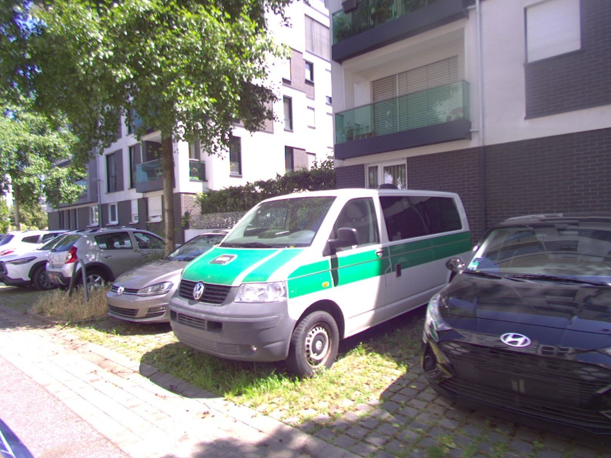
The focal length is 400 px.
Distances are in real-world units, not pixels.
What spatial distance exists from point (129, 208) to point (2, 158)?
714cm

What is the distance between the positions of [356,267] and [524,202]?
6.32m

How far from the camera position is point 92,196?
79.2ft

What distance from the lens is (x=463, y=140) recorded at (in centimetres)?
960

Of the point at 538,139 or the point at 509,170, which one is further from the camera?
the point at 509,170

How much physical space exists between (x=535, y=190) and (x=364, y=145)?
439cm

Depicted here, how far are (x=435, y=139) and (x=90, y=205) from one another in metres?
23.0

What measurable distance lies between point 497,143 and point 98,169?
22.9 metres

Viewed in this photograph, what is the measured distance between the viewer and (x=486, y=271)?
357 cm

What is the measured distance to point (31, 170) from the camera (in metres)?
16.0

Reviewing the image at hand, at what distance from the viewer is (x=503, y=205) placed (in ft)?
29.7

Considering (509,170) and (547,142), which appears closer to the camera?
(547,142)

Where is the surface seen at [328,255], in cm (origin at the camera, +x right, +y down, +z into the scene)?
(24, 26, 400)

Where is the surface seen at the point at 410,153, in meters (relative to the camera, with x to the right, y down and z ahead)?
(2.82, -1.96, 10.54)

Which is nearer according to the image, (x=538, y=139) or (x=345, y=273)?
(x=345, y=273)

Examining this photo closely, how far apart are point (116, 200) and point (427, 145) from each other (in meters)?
18.8

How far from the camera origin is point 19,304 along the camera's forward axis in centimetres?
898

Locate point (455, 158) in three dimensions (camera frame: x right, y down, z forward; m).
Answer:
(3.77, -1.71, 9.83)

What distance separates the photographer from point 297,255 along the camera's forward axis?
3793mm

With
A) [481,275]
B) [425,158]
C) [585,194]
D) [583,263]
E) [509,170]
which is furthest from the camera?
[425,158]

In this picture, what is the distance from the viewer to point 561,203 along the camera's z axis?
832 centimetres

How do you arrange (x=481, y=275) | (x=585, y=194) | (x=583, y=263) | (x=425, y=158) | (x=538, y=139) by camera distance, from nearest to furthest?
1. (x=481, y=275)
2. (x=583, y=263)
3. (x=585, y=194)
4. (x=538, y=139)
5. (x=425, y=158)

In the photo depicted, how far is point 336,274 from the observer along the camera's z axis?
13.4 ft
